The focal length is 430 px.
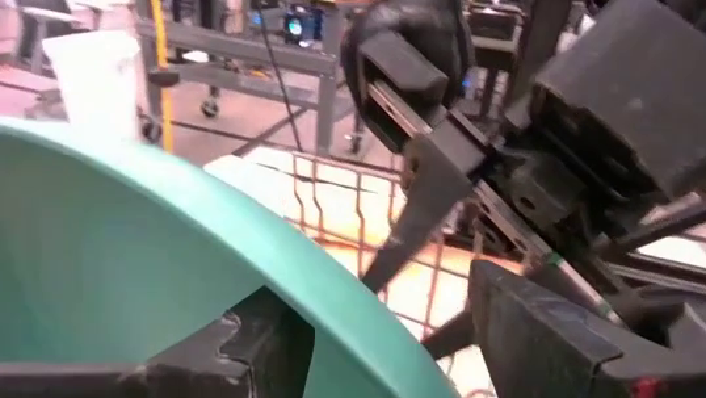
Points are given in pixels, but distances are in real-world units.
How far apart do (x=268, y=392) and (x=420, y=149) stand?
11.7 centimetres

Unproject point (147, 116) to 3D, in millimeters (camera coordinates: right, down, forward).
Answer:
(-1288, -518, 2688)

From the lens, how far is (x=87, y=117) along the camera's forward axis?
2.250 metres

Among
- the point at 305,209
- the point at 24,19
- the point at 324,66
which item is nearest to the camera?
the point at 305,209

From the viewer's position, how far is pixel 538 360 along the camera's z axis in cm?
7.4

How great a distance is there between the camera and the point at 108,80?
7.165ft

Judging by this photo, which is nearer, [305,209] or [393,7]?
[393,7]

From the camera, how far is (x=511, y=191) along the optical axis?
163 mm

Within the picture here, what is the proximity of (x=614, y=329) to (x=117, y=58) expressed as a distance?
2.556 meters

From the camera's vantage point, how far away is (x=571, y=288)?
145 mm

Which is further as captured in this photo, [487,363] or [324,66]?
[324,66]

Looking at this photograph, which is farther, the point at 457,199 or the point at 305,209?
the point at 305,209

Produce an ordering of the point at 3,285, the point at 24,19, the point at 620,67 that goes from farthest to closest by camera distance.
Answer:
the point at 24,19, the point at 3,285, the point at 620,67

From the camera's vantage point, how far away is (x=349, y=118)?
288.8cm

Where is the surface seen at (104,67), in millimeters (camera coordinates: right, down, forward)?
(-1243, -656, 2143)

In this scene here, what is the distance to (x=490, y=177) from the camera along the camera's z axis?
16.9 centimetres

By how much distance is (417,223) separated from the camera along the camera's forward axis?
6.35 inches

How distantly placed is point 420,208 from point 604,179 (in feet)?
0.206

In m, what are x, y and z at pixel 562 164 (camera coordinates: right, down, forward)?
(0.076, -0.012, 0.152)

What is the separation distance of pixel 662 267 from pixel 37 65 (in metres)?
3.246

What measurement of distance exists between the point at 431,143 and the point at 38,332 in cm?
16.6

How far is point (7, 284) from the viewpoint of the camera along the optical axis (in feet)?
0.512

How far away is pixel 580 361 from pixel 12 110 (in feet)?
11.306
